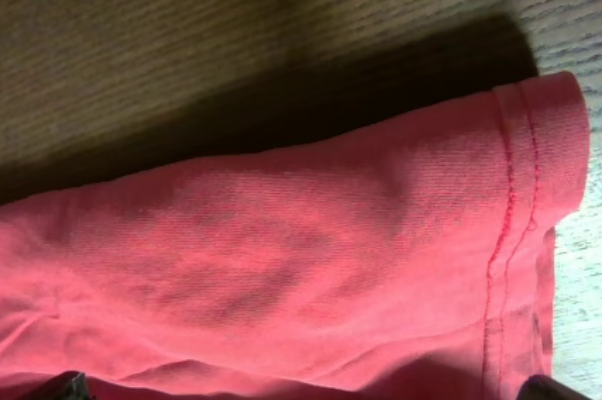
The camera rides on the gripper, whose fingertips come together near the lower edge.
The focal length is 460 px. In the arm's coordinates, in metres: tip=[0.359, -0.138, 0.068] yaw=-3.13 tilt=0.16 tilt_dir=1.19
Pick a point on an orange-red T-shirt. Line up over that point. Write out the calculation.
Orange-red T-shirt: pixel (278, 288)
Going straight down, the gripper lands at: (313, 263)
Offset right in the image ≈ -0.010 m
Offset up in the image ≈ -0.010 m
Image right, in the arm's axes = (cos(yaw), sin(yaw)) = (cos(-3.13), sin(-3.13)) = (-1.000, -0.012)
Image up, in the arm's axes = (-sin(yaw), cos(yaw)) = (0.012, -1.000)
Move = offset right · image right + offset up · image up = -0.010 · (-1.000, -0.012) + (-0.010) · (0.012, -1.000) = (0.010, 0.010) m
Goal = tip + move = (0.359, -0.138) + (0.010, 0.010) = (0.369, -0.128) m
Distance to move = √(0.010² + 0.010²) = 0.014 m
Lined up before moving (within 0.02 m)? 0.014 < 0.02, so yes
